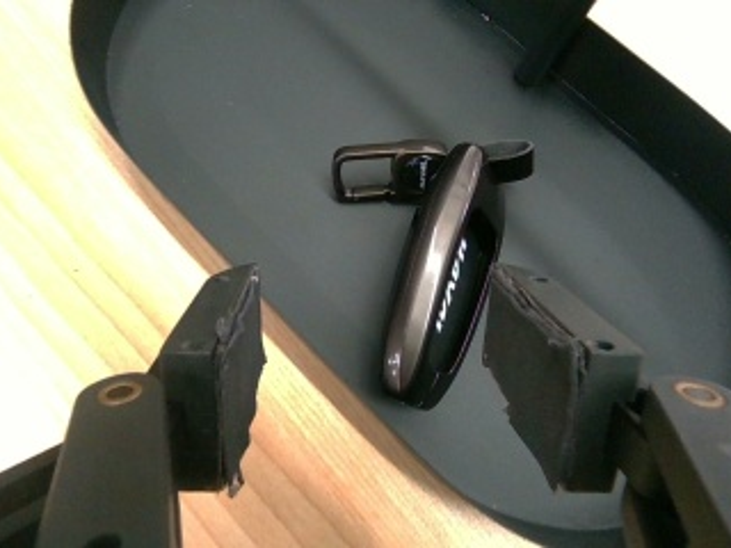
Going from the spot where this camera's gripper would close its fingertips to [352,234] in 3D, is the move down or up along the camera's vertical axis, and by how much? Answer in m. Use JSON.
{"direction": "up", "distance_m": 0.022}

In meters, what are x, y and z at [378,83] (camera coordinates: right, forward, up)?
(0.005, 0.205, 0.079)

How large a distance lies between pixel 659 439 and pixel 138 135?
194 millimetres

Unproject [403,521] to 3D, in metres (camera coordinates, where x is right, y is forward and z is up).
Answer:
(0.012, 0.167, -0.083)

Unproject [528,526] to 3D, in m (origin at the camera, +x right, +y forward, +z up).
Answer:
(0.054, 0.168, -0.084)

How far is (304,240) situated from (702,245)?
15.3 centimetres

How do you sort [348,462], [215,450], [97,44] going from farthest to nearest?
1. [97,44]
2. [348,462]
3. [215,450]

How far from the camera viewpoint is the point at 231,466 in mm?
74

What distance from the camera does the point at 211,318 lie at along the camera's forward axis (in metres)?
0.077

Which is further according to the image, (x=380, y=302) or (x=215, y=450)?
(x=380, y=302)

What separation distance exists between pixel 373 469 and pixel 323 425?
22 millimetres

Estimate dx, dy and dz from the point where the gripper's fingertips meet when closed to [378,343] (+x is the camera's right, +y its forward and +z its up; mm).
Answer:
(3, 67, -19)

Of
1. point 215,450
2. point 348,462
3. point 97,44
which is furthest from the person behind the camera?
point 97,44

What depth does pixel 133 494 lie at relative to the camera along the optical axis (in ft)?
0.163

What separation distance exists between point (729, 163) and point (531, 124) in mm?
69

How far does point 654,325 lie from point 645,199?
50 millimetres

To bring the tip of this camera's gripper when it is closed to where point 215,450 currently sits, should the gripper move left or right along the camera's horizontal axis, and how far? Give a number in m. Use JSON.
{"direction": "left", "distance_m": 0.023}

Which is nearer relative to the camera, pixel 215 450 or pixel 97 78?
pixel 215 450

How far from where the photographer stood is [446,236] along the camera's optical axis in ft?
0.517

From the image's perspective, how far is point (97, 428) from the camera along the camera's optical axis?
2.30 inches

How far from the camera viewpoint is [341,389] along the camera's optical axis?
0.174 m

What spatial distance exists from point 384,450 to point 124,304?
10.6 cm

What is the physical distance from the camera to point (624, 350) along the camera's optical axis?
7.1 centimetres

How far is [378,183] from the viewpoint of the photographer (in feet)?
0.636

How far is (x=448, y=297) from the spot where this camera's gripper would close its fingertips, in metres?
0.053

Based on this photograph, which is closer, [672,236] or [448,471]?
[448,471]

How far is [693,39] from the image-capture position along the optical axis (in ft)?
0.736
